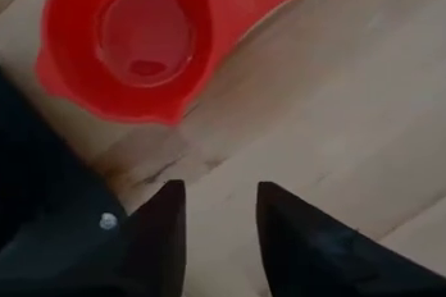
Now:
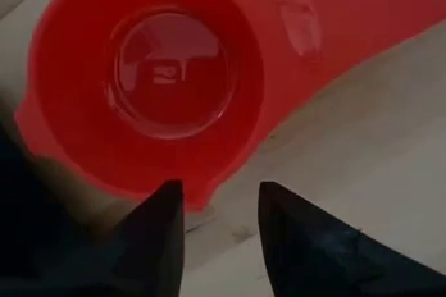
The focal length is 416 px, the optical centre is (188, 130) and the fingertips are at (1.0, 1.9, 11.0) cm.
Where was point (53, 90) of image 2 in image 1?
[60, 46]
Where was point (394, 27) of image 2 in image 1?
out of view
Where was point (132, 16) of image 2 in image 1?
out of view
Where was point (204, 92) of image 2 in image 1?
[168, 48]
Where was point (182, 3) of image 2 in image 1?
out of view
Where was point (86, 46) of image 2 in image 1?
[81, 15]
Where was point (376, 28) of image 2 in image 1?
out of view
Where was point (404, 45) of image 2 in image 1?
out of view
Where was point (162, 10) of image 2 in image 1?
out of view
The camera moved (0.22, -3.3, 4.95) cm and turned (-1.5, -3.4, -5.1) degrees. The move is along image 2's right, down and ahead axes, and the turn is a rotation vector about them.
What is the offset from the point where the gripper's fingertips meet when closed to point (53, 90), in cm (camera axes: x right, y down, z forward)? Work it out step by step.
Match in image 1: (60, 46)
Lens distortion: small
With the camera's turn undone = (60, 46) rotated by (1.5, 3.4, 5.1) degrees = (94, 26)
Shift in y = 26 − 90 = -64 px
Pixels from centre = 26 − 130 = -104 px
Depth = (focal length × move down − pixels from centre × move ahead) ÷ shift = (416 × (-3.3) − (-104) × 4.95) ÷ (-64) = (-1372.8 − (-514.8)) ÷ (-64) = -858 ÷ (-64) = 13.4 cm
Right of the camera = (x − centre x) × depth ÷ focal length = (53 − 188) × 13.4 ÷ 416 = -4.3 cm
Down from the camera = (y − centre y) × depth ÷ focal length = (90 − 130) × 13.4 ÷ 416 = -1.3 cm
From the fingertips = (right, down, depth) − fingertips = (-4.3, -1.3, 13.4) − (1.0, 1.9, 11.0) = (-5.3, -3.2, 2.4) cm
Between the fingers? no
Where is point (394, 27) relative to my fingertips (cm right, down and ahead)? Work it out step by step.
Match in image 1: out of view, so can't triangulate
Estimated depth ≈ 12.1 cm
Right of the camera = (x − centre x) × depth ÷ focal length = (394 − 188) × 12.1 ÷ 416 = 6.0 cm
Down from the camera = (y − centre y) × depth ÷ focal length = (27 − 130) × 12.1 ÷ 416 = -3.0 cm
From the fingertips = (right, down, depth) − fingertips = (6.0, -3.0, 12.1) − (1.0, 1.9, 11.0) = (5.0, -4.9, 1.1) cm
Between the fingers? no
